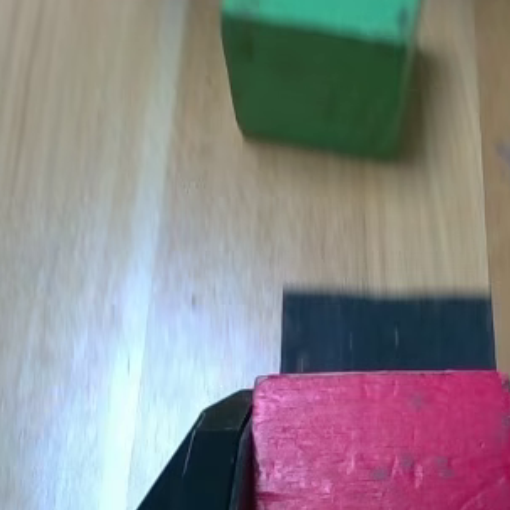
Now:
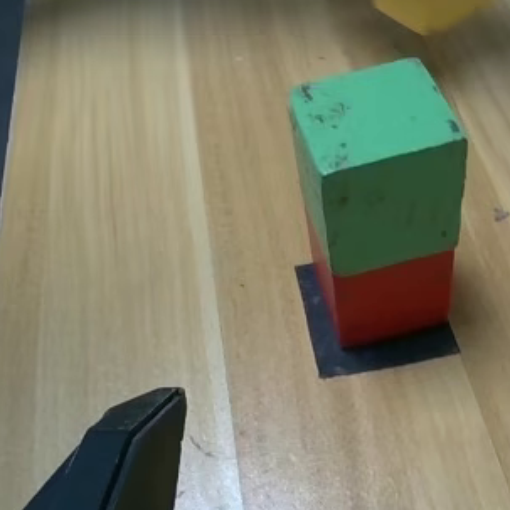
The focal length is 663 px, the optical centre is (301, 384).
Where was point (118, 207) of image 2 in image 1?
[34, 95]
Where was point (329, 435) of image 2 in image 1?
out of view
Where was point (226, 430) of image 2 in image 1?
out of view
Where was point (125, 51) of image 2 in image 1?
out of view
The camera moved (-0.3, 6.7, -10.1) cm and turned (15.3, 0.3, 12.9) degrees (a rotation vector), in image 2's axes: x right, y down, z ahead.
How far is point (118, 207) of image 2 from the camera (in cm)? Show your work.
In image 1: (34, 95)
Lens distortion: small
Corrected for the turn = (34, 95) rotated by (-15.3, -0.3, -12.9) degrees = (12, 347)
Shift in y = 347 − 207 = 140 px
Pixels from centre = 347 − 384 = -37 px
Depth = (focal length × move down − pixels from centre × move ahead) / shift = (663 × 6.7 − (-37) × (-10.1)) / 140 = (4442.1 − 373.7) / 140 = 4068.4 / 140 = 29.1 cm
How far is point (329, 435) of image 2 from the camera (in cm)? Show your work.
In image 1: out of view, so can't triangulate
Depth ≈ 21.6 cm
